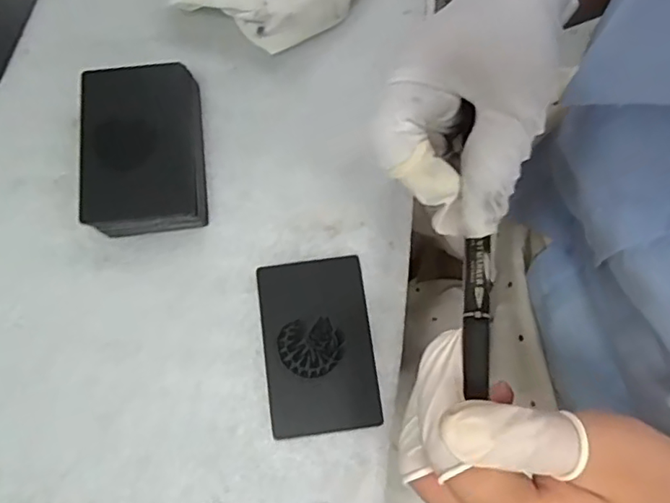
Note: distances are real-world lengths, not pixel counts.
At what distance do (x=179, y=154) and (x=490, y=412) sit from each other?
0.202m

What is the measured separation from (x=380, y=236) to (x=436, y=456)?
4.99 inches

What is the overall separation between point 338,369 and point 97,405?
118 mm

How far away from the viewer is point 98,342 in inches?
11.07

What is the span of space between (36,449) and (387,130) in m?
0.218

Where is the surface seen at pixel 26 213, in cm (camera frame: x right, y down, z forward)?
(-16.3, -2.0, 29.9)

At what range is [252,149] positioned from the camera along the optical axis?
0.310m

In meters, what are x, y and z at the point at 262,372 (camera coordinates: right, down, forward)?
(-0.036, 0.060, 0.279)

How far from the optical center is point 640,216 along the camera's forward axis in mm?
232

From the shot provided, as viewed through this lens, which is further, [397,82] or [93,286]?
[93,286]

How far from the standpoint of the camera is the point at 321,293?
289 mm

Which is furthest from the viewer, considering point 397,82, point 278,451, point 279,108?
point 279,108

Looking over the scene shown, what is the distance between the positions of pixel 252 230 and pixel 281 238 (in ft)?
0.052

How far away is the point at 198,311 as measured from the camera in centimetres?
28.7

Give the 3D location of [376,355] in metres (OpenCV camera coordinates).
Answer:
(0.021, 0.052, 0.283)

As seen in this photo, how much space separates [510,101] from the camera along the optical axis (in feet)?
0.725

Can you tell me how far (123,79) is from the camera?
11.75 inches

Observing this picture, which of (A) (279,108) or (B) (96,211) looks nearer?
(B) (96,211)

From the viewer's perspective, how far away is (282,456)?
0.268 meters

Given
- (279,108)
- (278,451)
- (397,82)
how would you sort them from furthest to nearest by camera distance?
1. (279,108)
2. (278,451)
3. (397,82)

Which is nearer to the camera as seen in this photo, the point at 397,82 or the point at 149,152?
the point at 397,82

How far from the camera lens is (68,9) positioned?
12.85 inches

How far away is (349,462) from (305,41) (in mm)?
227
